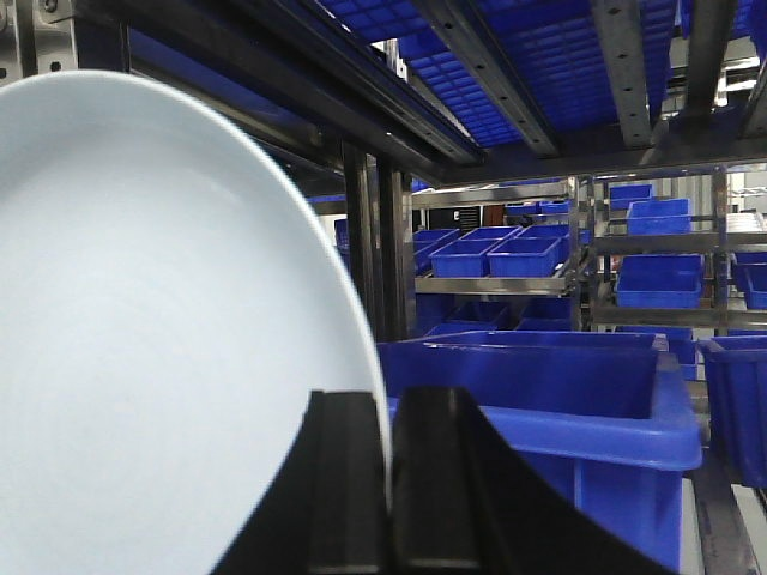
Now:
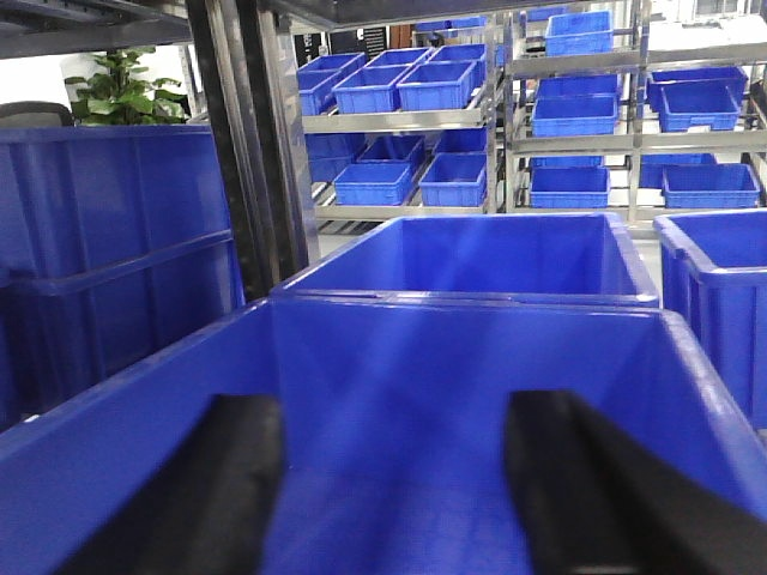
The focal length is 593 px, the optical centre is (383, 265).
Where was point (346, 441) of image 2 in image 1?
hidden
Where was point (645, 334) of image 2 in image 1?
[650, 367]
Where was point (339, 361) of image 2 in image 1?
hidden
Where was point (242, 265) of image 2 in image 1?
hidden
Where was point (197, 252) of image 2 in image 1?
hidden
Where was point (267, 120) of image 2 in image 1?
[388, 243]
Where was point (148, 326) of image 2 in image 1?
hidden
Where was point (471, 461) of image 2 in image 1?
hidden
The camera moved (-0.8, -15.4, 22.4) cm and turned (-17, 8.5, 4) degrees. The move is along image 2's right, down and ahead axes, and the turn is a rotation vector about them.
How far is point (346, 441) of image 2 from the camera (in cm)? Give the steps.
In image 1: hidden, so can't triangulate
Estimated depth: about 53.3 cm
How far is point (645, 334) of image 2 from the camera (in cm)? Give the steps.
In image 1: (650, 367)
Lens distortion: small
With the camera's turn undone = (650, 367) rotated by (17, -8.5, -4) degrees = (549, 174)
Disparity in y = 174 - 334 = -160 px
Pixels from centre = 174 - 265 = -91 px
Depth = (focal length * move down - pixels from centre * move ahead) / disparity = (593 * (-15.4) - (-91) * 22.4) / (-160) = (-9132.2 - (-2038.4)) / (-160) = -7093.8 / (-160) = 44.3 cm
